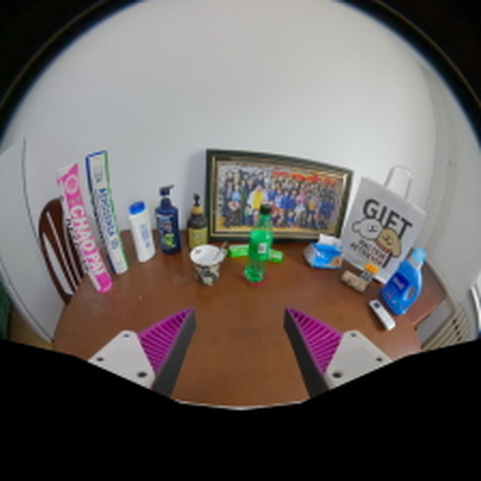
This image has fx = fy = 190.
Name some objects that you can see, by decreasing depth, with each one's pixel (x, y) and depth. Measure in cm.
- framed group photo: [308, 200], 73.2 cm
- blue wet wipes pack: [327, 254], 65.3 cm
- brown pump bottle: [196, 226], 62.0 cm
- dark blue pump bottle: [166, 213], 56.8 cm
- white gift bag: [381, 228], 56.6 cm
- paper cup: [205, 263], 56.5 cm
- white bottle: [140, 224], 53.7 cm
- green plastic bottle: [260, 241], 49.7 cm
- white remote control: [387, 321], 42.6 cm

